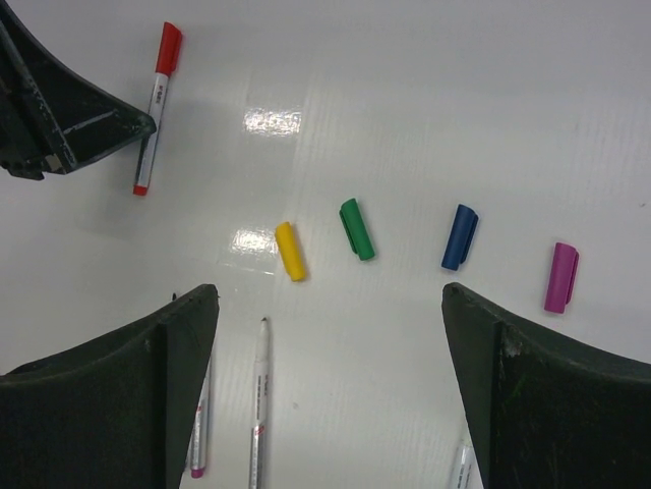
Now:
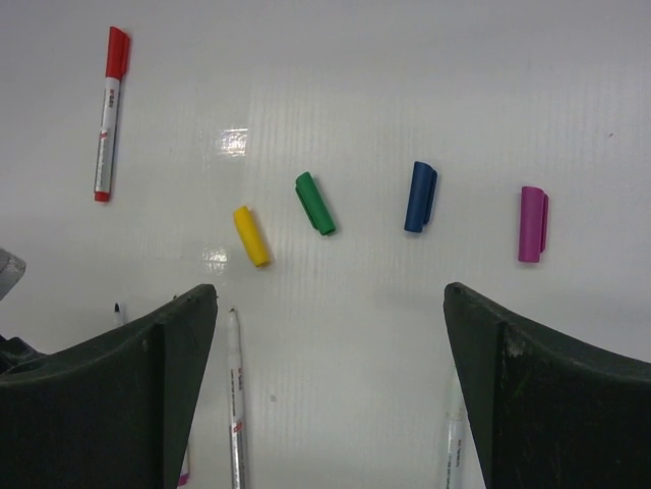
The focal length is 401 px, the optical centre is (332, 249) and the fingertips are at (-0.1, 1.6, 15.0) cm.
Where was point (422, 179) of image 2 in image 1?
[464, 222]
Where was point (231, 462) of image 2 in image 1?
[250, 461]
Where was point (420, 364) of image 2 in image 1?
[441, 391]
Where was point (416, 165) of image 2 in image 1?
[460, 208]
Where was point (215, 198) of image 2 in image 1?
[257, 207]
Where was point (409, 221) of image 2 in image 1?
[447, 259]
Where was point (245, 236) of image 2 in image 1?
[285, 251]
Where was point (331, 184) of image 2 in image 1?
[374, 213]
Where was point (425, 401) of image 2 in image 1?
[442, 426]
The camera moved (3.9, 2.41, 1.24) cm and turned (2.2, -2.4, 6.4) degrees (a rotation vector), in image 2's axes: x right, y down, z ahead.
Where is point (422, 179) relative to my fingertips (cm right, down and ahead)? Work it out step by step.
In image 1: (464, 222)
Lens distortion: small
Without the rotation = (464, 222) rotated by (-2.2, 2.4, -6.4) degrees = (479, 221)
Disparity in x = 479 - 422 = 57 px
Pixels from centre = 479 - 332 = 147 px
Depth = (focal length * move right - pixels from centre * move ahead) / disparity = (401 * 3.9 - 147 * 1.24) / 57 = (1563.9 - 182.28) / 57 = 1381.62 / 57 = 24.2 cm
Right of the camera = (x - centre x) * depth / focal length = (422 - 332) * 24.2 / 401 = 5.4 cm
Down from the camera = (y - centre y) * depth / focal length = (179 - 249) * 24.2 / 401 = -4.2 cm
From the fingertips = (right, down, depth) - fingertips = (5.4, -4.2, 24.2) - (-0.1, 1.6, 15.0) = (5.5, -5.8, 9.2) cm
Between the fingers? no
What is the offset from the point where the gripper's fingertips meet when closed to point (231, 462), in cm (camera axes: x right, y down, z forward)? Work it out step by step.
In image 1: (250, 461)
Lens distortion: small
Without the rotation = (250, 461) rotated by (-2.2, 2.4, -6.4) degrees = (291, 487)
Disparity in x = 291 - 231 = 60 px
Pixels from centre = 291 - 332 = -41 px
Depth = (focal length * move right - pixels from centre * move ahead) / disparity = (401 * 3.9 - (-41) * 1.24) / 60 = (1563.9 - (-50.84)) / 60 = 1614.74 / 60 = 26.9 cm
Right of the camera = (x - centre x) * depth / focal length = (231 - 332) * 26.9 / 401 = -6.8 cm
Down from the camera = (y - centre y) * depth / focal length = (462 - 249) * 26.9 / 401 = 14.3 cm
From the fingertips = (right, down, depth) - fingertips = (-6.8, 14.3, 26.9) - (-0.1, 1.6, 15.0) = (-6.7, 12.7, 11.9) cm
Between the fingers? no
